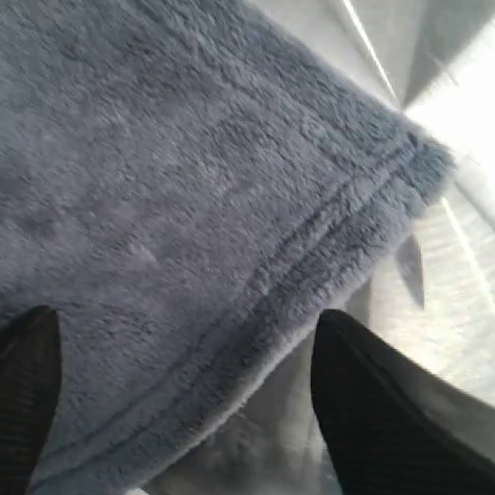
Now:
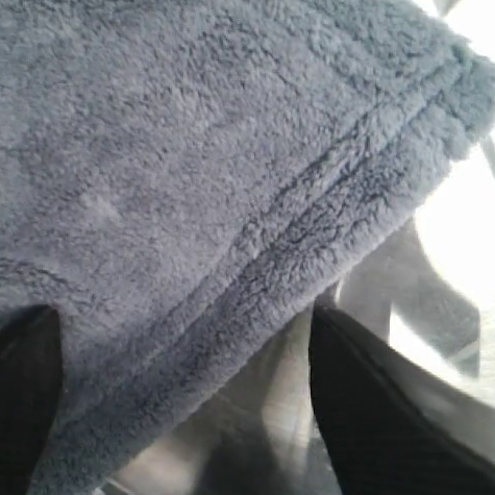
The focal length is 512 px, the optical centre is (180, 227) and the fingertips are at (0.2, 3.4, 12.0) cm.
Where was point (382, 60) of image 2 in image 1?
[356, 143]
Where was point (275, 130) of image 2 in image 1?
[278, 195]
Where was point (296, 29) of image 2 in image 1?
[290, 120]
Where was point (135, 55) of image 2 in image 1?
[170, 137]
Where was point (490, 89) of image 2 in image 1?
[437, 165]
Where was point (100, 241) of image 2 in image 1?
[142, 280]
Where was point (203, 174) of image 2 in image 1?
[223, 228]
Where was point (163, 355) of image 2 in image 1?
[201, 379]
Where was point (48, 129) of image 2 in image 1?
[103, 192]
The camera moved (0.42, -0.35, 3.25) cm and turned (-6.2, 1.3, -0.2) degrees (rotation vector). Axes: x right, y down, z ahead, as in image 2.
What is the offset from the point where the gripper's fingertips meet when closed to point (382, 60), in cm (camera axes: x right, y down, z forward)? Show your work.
Same point in image 1: (356, 143)
Lens distortion: small
With the camera's turn undone = (356, 143) rotated by (6.2, -1.3, 0.2) degrees = (348, 86)
Disparity in x = 348 - 382 = -34 px
Pixels from centre = 348 - 180 = 168 px
Depth = (focal length * move right - pixels from centre * move ahead) / disparity = (512 * 0.42 - 168 * 3.25) / (-34) = (215.04 - 546) / (-34) = -330.96 / (-34) = 9.7 cm
Right of the camera = (x - centre x) * depth / focal length = (382 - 180) * 9.7 / 512 = 3.8 cm
Down from the camera = (y - centre y) * depth / focal length = (60 - 227) * 9.7 / 512 = -3.2 cm
From the fingertips = (right, down, depth) - fingertips = (3.8, -3.2, 9.7) - (0.2, 3.4, 12.0) = (3.6, -6.6, -2.3) cm
If I closed now, would that point be between the fingertips? no
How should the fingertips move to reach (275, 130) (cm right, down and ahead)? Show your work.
Same point in image 1: (278, 195)
Lens distortion: small
With the camera's turn undone = (278, 195) rotated by (6.2, -1.3, 0.2) degrees = (267, 139)
Disparity in y = 139 - 130 = 9 px, too small to triangulate
Depth ~ 11.0 cm
Right of the camera = (x - centre x) * depth / focal length = (275 - 180) * 11.0 / 512 = 2.0 cm
Down from the camera = (y - centre y) * depth / focal length = (130 - 227) * 11.0 / 512 = -2.1 cm
From the fingertips = (right, down, depth) - fingertips = (2.0, -2.1, 11.0) - (0.2, 3.4, 12.0) = (1.8, -5.5, -1.0) cm
If I closed now, would that point be between the fingertips? no
